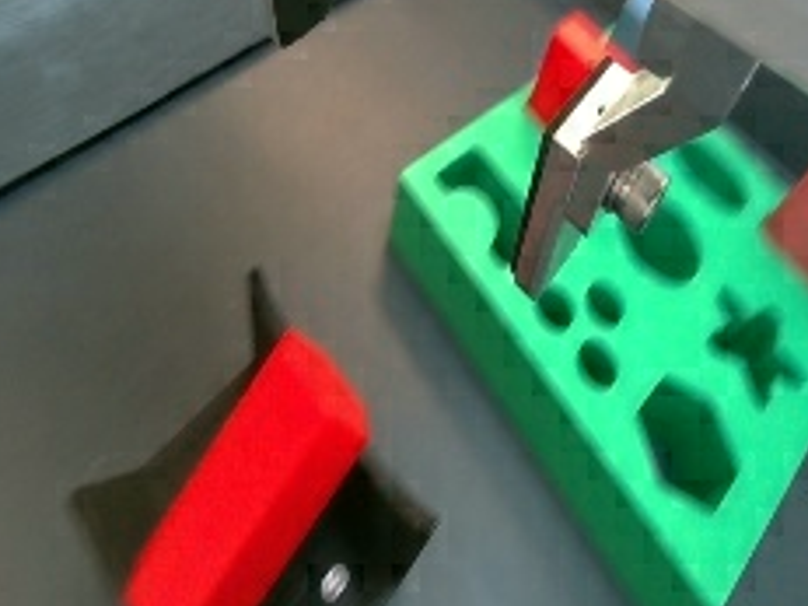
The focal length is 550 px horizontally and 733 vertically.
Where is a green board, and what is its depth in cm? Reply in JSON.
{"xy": [676, 380], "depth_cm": 29.6}
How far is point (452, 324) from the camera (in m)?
0.340
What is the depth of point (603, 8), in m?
0.527
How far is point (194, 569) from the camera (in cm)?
21.0
